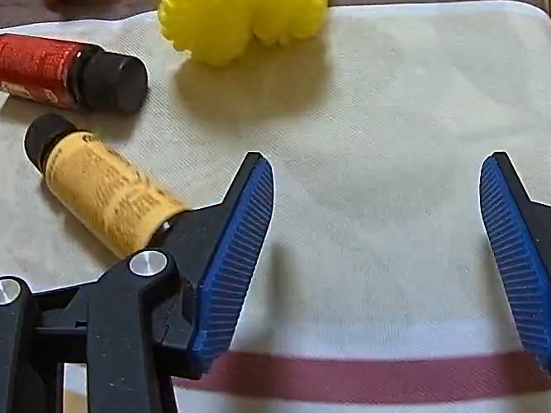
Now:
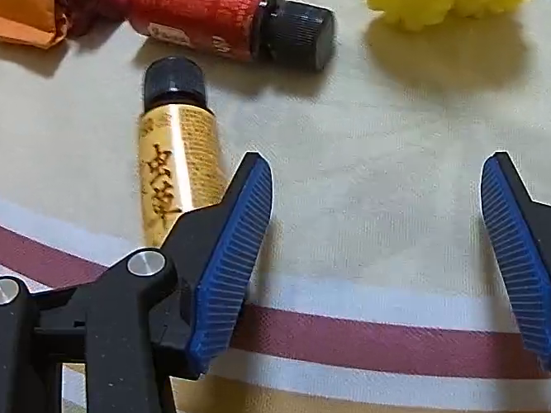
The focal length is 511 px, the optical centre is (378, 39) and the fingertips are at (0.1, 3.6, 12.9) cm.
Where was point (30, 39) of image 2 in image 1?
out of view
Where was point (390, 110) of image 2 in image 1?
[188, 145]
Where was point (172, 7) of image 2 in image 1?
[12, 65]
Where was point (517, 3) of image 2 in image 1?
[319, 27]
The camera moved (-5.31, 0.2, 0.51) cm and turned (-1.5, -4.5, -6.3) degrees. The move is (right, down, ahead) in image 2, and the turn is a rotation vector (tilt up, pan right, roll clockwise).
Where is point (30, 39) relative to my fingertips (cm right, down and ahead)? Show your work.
Match in image 1: out of view, so can't triangulate
Depth by eye ≈ 16.2 cm
Right of the camera ≈ -13.3 cm
Down from the camera ≈ 0.0 cm
Offset = (right, down, depth) − fingertips = (-13.3, 0.0, 16.2) − (0.1, 3.6, 12.9) = (-13.4, -3.6, 3.3) cm
If I closed now, would that point be between the fingertips? no
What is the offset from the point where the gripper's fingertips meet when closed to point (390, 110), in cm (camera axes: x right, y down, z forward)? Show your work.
Match in image 1: (188, 145)
Lens distortion: noticeable, but triangulation still works here
Corrected for the turn = (188, 145) rotated by (1.5, 4.5, 6.3) degrees = (224, 110)
Shift in x = 224 − 390 = -166 px
Pixels from centre = 224 − 378 = -154 px
Depth = (focal length × move right − pixels from centre × move ahead) / shift = (511 × (-5.31) − (-154) × 0.51) / (-166) = (-2713.41 − (-78.54)) / (-166) = -2634.87 / (-166) = 15.9 cm
Right of the camera = (x − centre x) × depth / focal length = (390 − 378) × 15.9 / 511 = 0.4 cm
Down from the camera = (y − centre y) × depth / focal length = (110 − 39) × 15.9 / 511 = 2.2 cm
Offset = (right, down, depth) − fingertips = (0.4, 2.2, 15.9) − (0.1, 3.6, 12.9) = (0.3, -1.4, 3.0) cm
If I closed now, would that point be between the fingertips? no
